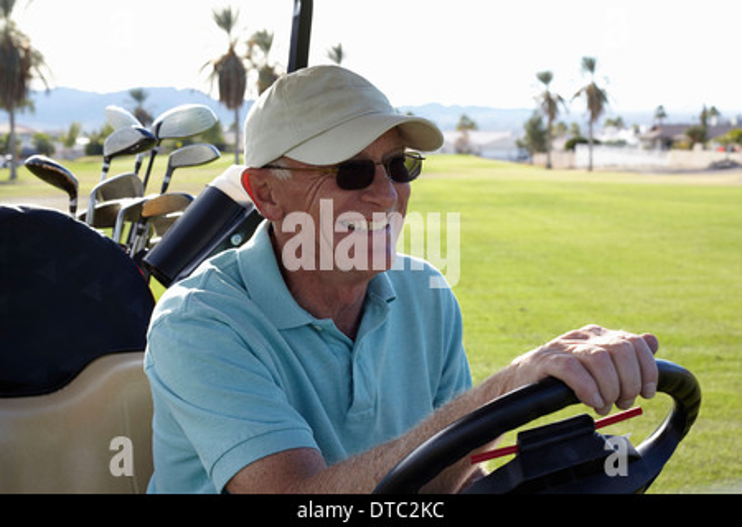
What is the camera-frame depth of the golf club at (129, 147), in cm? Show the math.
Edge pixels: (102, 169), (155, 138)
Physical span across the view ≈ 21.7 cm
Span in pixels = sqrt((155 - 102)^2 + (169 - 138)^2) = 61 px
Focal length ≈ 850 px
Distance from the camera = focal length * physical span / span in pixels = 850 * 21.7 / 61 = 302.4 cm
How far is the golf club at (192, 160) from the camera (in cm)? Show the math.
Edge pixels: (160, 190), (220, 152)
Physical span across the view ≈ 28.0 cm
Span in pixels = sqrt((220 - 160)^2 + (190 - 152)^2) = 71 px
Distance from the camera = focal length * physical span / span in pixels = 850 * 28.0 / 71 = 335.2 cm
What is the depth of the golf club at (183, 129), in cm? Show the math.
Edge pixels: (142, 182), (216, 116)
Physical span across the view ≈ 35.1 cm
Span in pixels = sqrt((216 - 142)^2 + (182 - 116)^2) = 99 px
Distance from the camera = focal length * physical span / span in pixels = 850 * 35.1 / 99 = 301.4 cm
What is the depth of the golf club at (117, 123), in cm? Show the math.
Edge pixels: (106, 106), (140, 167)
Physical span across the view ≈ 26.5 cm
Span in pixels = sqrt((140 - 106)^2 + (167 - 106)^2) = 70 px
Distance from the camera = focal length * physical span / span in pixels = 850 * 26.5 / 70 = 321.8 cm
